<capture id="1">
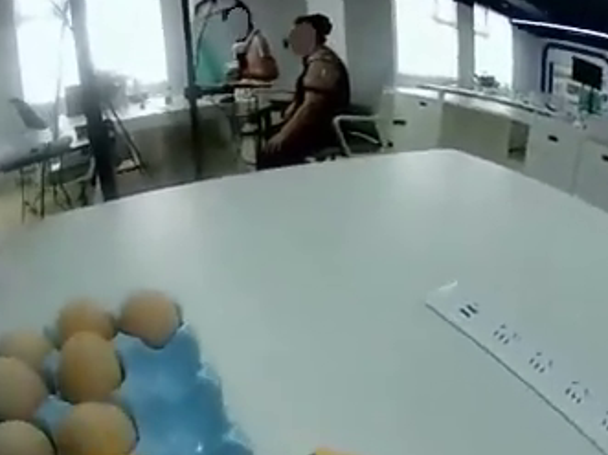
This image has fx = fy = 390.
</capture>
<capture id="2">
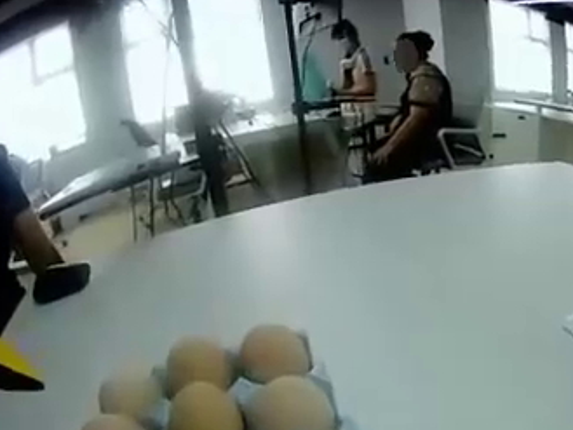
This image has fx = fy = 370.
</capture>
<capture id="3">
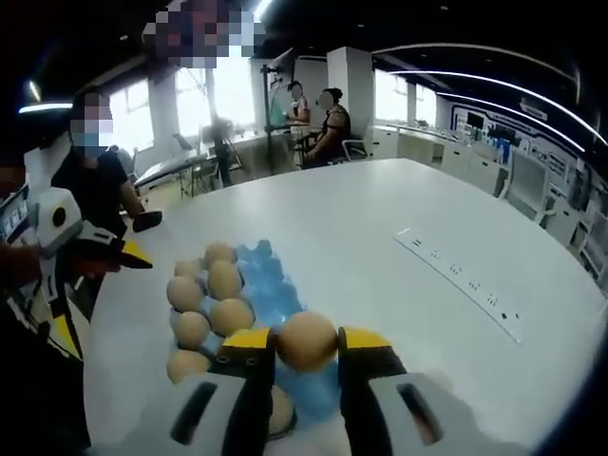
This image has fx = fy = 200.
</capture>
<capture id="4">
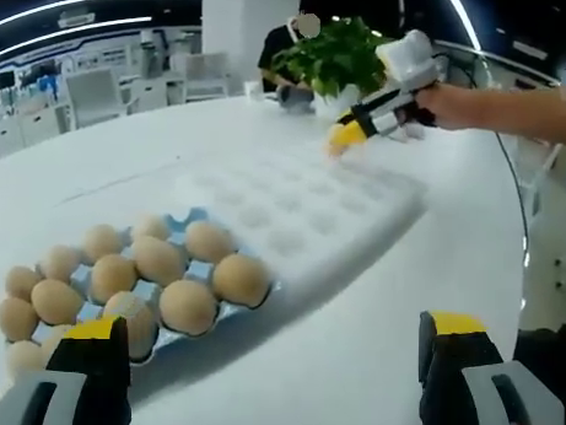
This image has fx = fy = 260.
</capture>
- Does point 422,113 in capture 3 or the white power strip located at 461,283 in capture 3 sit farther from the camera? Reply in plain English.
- Point 422,113 in capture 3 is deeper.
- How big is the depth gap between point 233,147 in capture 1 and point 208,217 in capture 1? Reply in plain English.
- 1.590m, approximately.
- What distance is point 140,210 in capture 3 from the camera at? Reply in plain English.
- 0.622m from the camera.
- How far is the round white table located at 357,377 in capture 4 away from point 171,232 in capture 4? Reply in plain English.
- About 0.204m apart.
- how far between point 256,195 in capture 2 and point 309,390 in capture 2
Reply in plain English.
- It's about 2.015m.
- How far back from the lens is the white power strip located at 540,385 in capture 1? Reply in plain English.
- Approximately 0.238m.
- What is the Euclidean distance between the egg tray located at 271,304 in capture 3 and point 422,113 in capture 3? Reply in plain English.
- That's roughly 6.912m.
